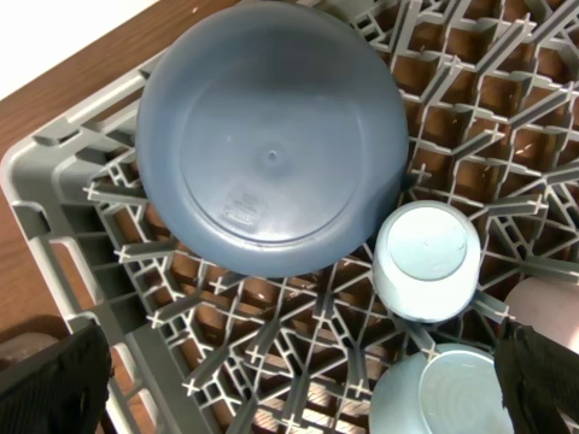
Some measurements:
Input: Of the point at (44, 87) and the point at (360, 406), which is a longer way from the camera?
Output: The point at (44, 87)
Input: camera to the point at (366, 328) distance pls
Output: 33.7 centimeters
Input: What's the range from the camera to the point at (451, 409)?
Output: 24.8 centimeters
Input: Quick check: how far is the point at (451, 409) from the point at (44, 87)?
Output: 46.3 centimeters
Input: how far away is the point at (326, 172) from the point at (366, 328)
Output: 15.6 centimeters
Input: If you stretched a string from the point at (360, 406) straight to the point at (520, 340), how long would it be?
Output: 29.7 centimeters
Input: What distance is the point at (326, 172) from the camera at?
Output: 25.3 centimeters
